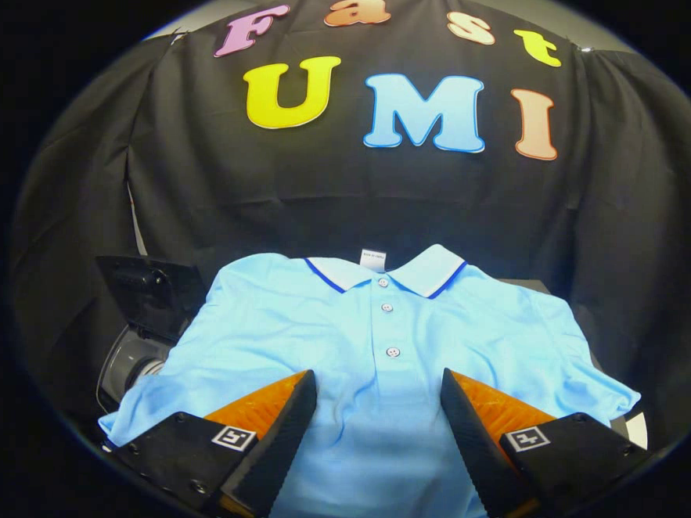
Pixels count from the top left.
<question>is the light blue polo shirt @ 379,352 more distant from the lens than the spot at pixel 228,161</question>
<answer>no</answer>
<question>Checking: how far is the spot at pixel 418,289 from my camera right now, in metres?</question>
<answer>The camera is 0.235 metres from the spot at pixel 418,289.</answer>
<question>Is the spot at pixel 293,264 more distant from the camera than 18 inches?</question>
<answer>no</answer>
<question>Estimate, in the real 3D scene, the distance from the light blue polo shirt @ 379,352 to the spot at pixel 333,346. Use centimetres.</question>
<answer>Around 3.2 centimetres, point to point.</answer>
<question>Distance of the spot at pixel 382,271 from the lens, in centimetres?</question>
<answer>Approximately 27.8 centimetres.</answer>
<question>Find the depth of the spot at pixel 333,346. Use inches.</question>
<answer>6.8 inches, roughly.</answer>
